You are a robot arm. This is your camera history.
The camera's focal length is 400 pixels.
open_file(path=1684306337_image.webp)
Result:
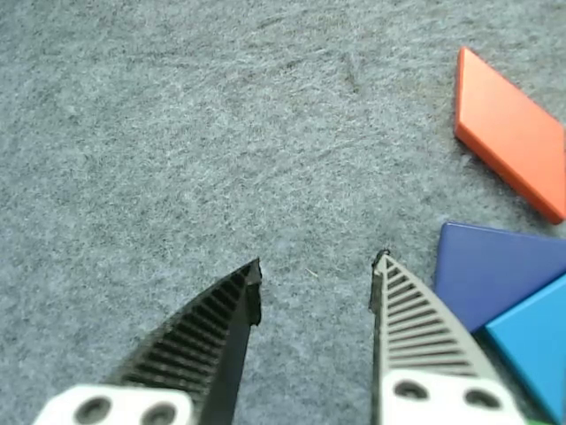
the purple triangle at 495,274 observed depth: 13.2 cm.
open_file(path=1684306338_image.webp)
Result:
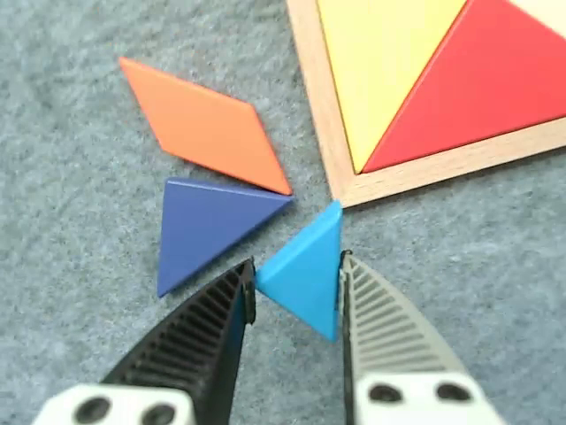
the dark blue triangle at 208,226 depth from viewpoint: 14.9 cm.
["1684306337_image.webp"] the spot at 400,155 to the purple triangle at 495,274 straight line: 5.6 cm.
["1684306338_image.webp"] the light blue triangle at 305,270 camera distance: 11.9 cm.
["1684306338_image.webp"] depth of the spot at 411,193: 15.3 cm.
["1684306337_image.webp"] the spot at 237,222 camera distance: 16.6 cm.
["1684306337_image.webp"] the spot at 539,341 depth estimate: 12.5 cm.
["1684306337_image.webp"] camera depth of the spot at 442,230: 14.0 cm.
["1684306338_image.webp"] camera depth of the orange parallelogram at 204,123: 14.0 cm.
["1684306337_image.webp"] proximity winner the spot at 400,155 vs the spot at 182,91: The spot at 400,155.
